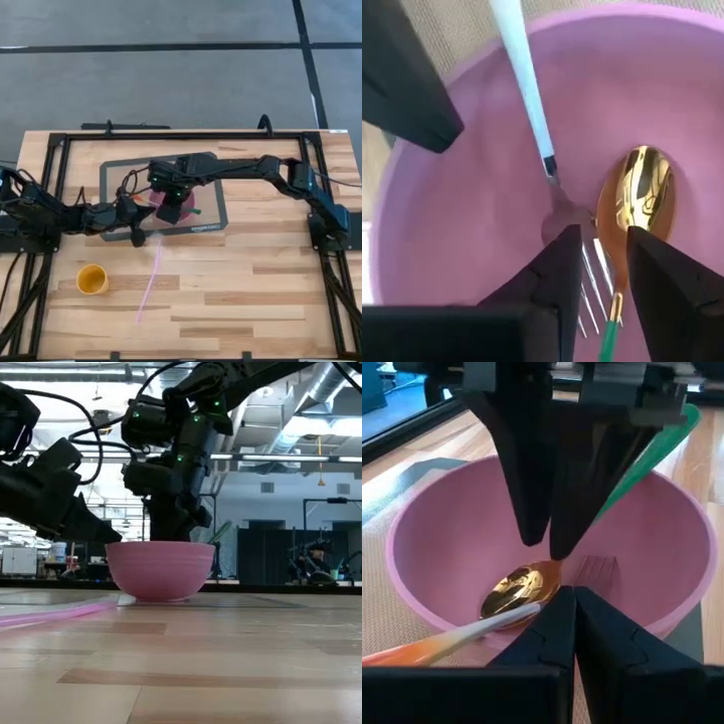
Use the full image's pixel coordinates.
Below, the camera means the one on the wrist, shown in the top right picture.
The gold spoon at column 642, row 196 lies to the gripper's right.
